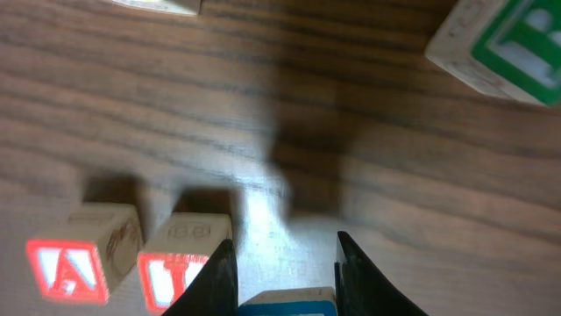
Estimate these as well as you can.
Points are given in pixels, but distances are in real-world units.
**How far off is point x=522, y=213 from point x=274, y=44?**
12.6 centimeters

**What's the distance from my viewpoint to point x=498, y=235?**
12.5 centimeters

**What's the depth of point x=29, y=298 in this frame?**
16.2 centimeters

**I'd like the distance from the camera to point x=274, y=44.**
10.7 centimeters

